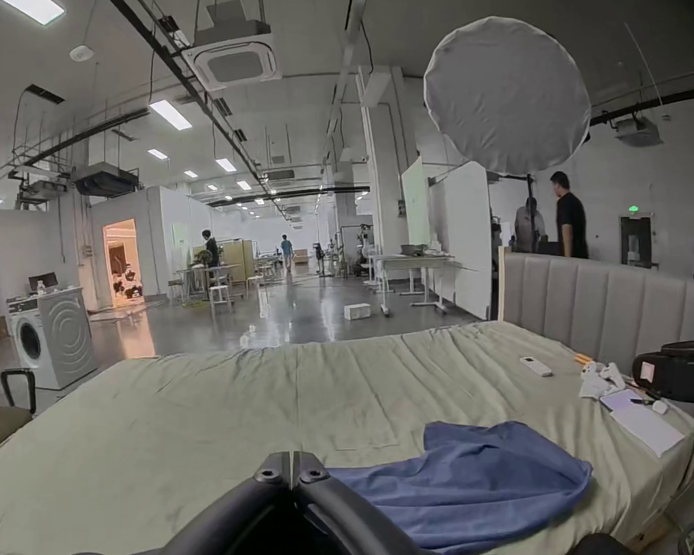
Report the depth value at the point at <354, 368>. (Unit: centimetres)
The range from the camera to the point at <354, 368> is 98.9 cm.

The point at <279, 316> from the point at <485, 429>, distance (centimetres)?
The real-world distance between the point at <279, 316> and the point at <485, 429> is approximately 391.7 cm.

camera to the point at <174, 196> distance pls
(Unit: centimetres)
From the lens, the point at <174, 196> is about 688.5 cm away.

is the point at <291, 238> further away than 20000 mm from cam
no

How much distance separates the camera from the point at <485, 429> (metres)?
Measured from the camera, the point at <485, 429> is 0.575 m away.

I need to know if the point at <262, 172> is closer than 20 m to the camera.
yes

